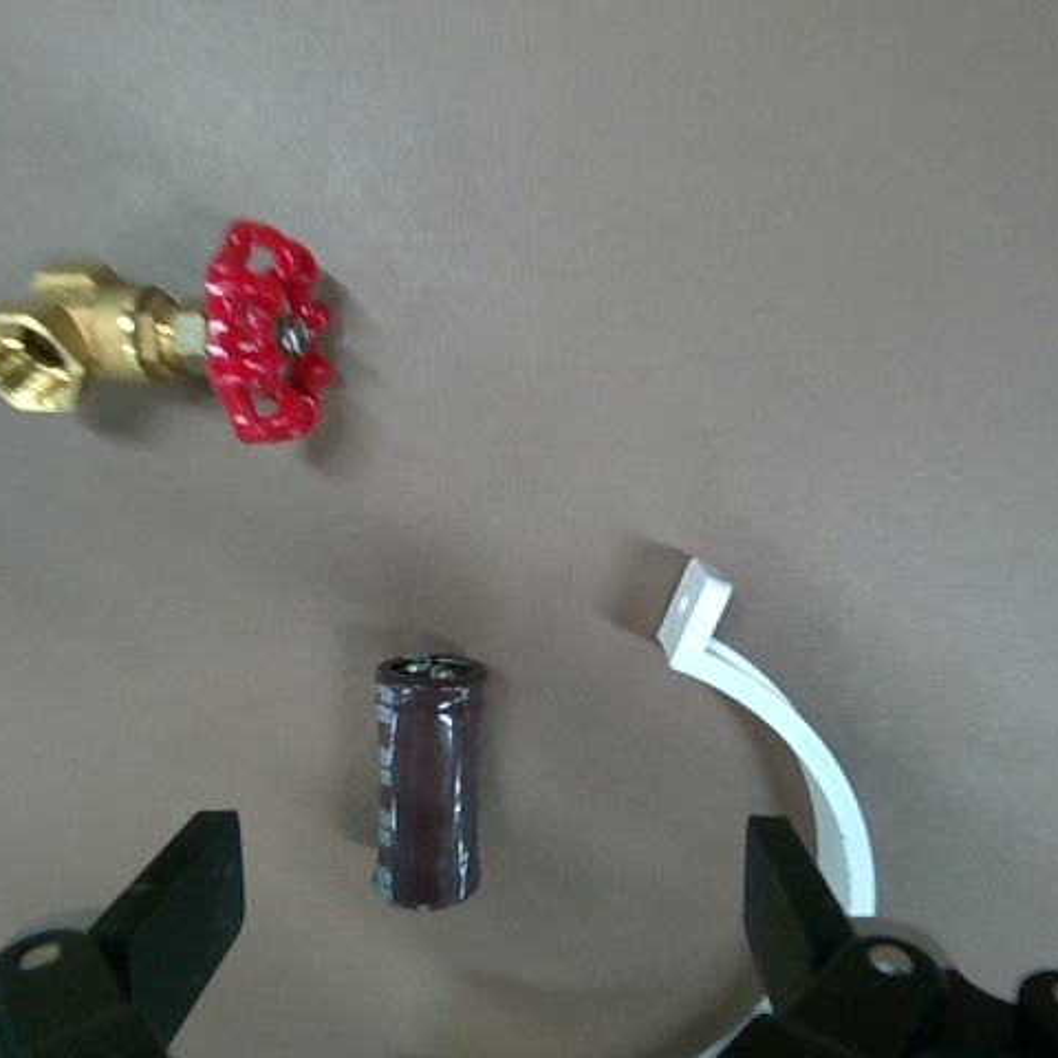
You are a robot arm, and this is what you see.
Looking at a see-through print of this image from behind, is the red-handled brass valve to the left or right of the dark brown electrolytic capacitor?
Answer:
right
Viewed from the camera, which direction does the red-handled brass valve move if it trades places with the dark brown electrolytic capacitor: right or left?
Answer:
right
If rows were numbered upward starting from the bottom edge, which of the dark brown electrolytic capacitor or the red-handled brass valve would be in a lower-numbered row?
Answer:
the dark brown electrolytic capacitor
